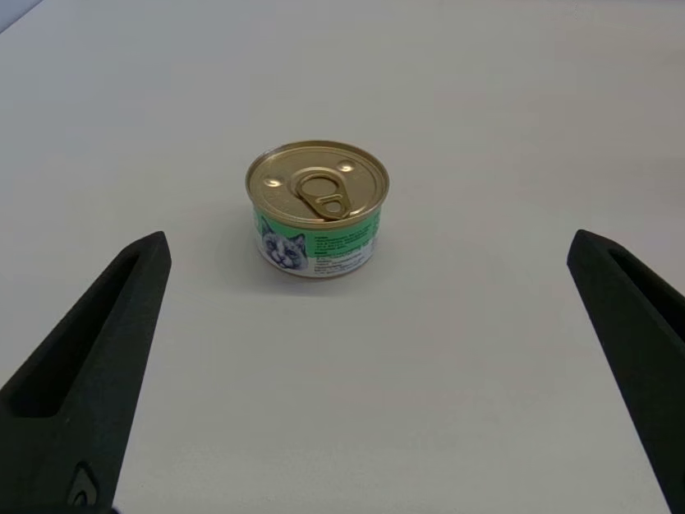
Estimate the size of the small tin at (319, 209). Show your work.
Physical span ≈ 5.4 cm
Opposite edges: (254, 209), (379, 209)
Span in the image = 379 - 254 = 125 px
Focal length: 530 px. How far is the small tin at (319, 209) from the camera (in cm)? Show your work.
Distance = focal length * physical span / span in the image = 530 * 5.4 / 125 = 22.9 cm
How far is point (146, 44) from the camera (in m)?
0.444
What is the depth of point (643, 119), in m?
0.366
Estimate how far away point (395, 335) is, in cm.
22.3
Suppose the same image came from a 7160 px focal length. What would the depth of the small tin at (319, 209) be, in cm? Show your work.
Distance = focal length * physical span / span in the image = 7160 * 5.4 / 125 = 309.3 cm
